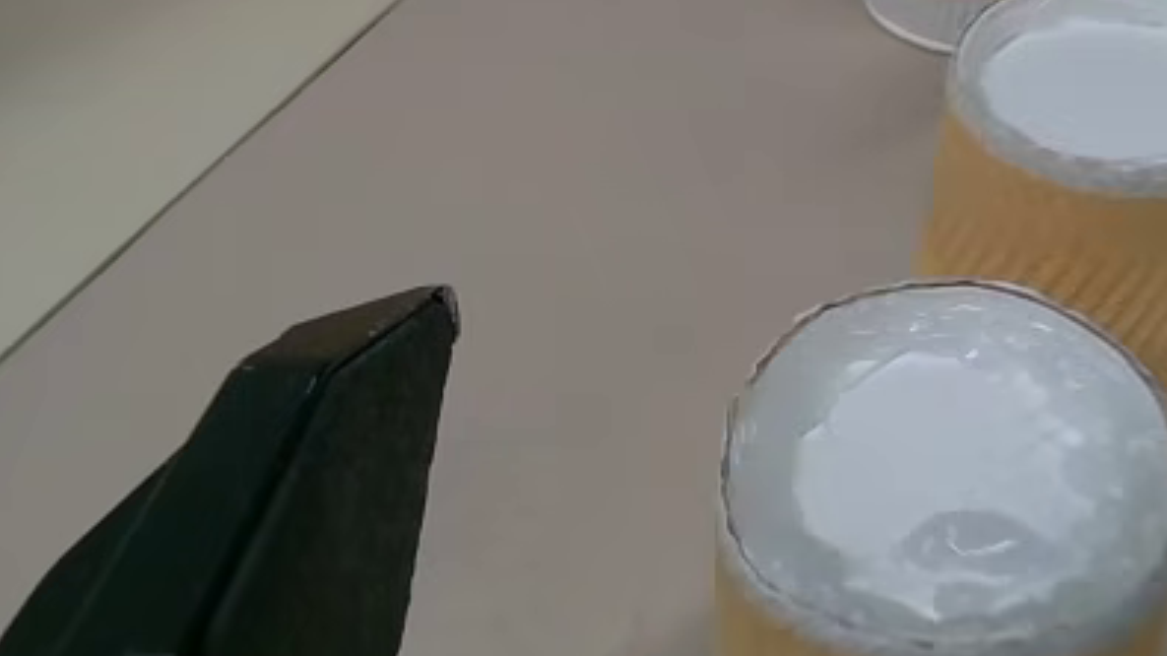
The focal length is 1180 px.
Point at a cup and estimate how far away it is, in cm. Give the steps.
Position in the image: (952, 459)
Edge pixels: (717, 602), (1162, 632)
Apparent size = √((1162 − 717)² + (632 − 602)²) = 446 px
True size ≈ 5.3 cm
Depth = focal length × true size / apparent size = 1180 × 5.3 / 446 = 14.0 cm
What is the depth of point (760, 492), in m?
0.138
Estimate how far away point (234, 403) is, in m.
0.075
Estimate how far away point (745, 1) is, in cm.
35.5
